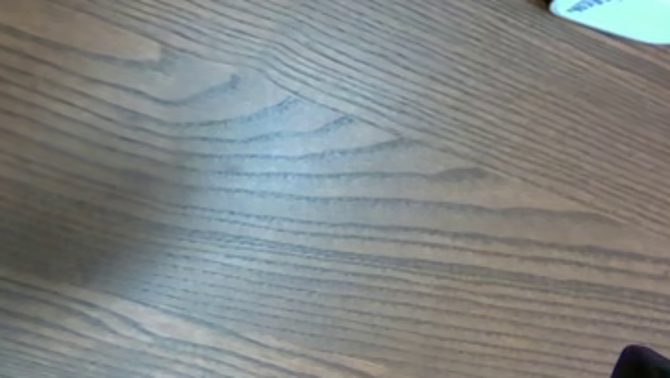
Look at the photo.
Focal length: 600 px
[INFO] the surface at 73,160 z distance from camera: 26.7 cm
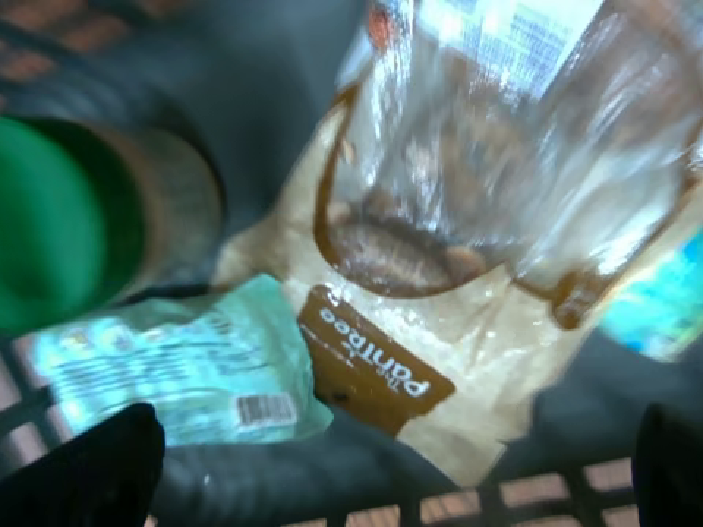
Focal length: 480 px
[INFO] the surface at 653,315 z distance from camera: 16.5 cm
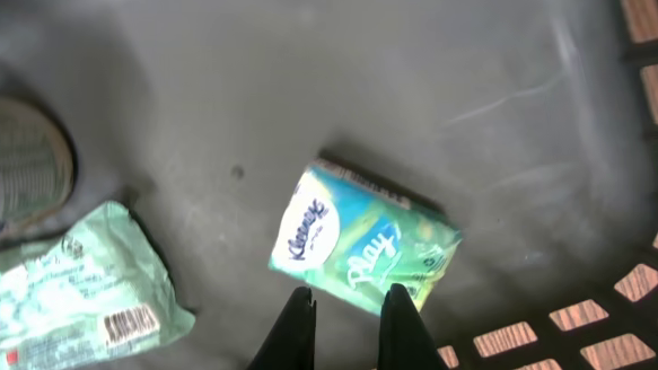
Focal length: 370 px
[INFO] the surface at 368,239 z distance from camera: 15.8 cm
